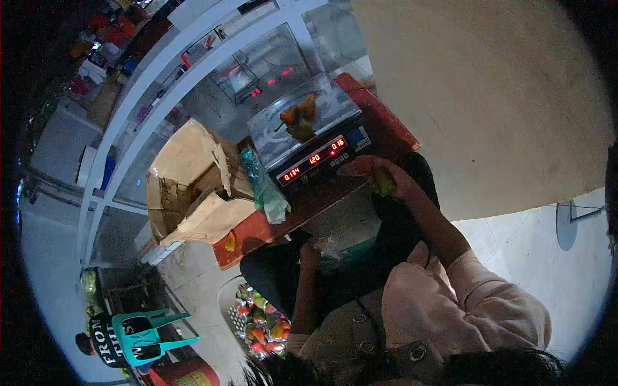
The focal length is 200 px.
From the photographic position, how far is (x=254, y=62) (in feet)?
9.705

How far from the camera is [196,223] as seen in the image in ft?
1.582

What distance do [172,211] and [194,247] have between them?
0.864m

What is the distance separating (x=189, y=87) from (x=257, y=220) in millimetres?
520

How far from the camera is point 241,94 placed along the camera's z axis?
3192 millimetres

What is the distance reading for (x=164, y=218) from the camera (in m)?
0.583

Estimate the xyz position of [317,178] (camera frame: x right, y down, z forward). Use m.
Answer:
(-0.001, -0.034, 0.615)

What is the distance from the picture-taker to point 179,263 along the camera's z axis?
129.6 centimetres

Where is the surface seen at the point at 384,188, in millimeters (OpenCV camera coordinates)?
(160, -1, 455)

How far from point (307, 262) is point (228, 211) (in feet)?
0.869

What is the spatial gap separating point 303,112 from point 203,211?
40.8 cm

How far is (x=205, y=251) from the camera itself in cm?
132.2

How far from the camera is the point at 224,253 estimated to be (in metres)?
0.677

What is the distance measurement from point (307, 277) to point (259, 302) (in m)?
0.398

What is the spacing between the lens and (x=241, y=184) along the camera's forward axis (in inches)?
22.85

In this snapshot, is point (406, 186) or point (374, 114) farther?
point (374, 114)

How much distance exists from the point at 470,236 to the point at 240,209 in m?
1.094

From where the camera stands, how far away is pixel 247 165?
2.056 feet

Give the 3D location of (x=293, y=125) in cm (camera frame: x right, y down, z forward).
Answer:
(-7.4, -19.4, 57.7)
